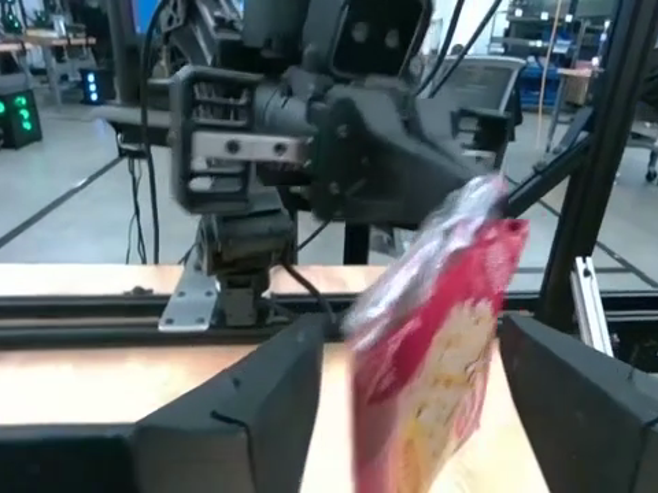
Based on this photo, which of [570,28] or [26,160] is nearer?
[26,160]

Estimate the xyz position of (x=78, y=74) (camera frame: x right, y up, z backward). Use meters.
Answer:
(-2.724, 1.884, -5.111)

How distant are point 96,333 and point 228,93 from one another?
36.8cm

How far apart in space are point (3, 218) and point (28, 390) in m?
2.92

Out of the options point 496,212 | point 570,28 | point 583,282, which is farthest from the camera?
point 570,28

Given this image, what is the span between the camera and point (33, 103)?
427.2 centimetres

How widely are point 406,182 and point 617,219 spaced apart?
3709 mm

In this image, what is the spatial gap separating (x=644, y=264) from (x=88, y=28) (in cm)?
567.2

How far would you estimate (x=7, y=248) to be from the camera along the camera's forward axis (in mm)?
2436

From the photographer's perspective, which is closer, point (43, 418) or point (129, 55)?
point (43, 418)

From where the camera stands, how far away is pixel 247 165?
0.663ft

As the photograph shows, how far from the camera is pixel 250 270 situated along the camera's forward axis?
1.547 ft

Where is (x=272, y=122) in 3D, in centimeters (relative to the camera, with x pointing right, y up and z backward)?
(-2.5, 5.5, -20.2)

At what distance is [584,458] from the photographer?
2.69 inches

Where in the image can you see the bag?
(442, 348)

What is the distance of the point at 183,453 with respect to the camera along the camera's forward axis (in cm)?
4.4

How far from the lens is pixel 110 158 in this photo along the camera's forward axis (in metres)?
4.02

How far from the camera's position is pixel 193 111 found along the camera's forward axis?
0.592 ft
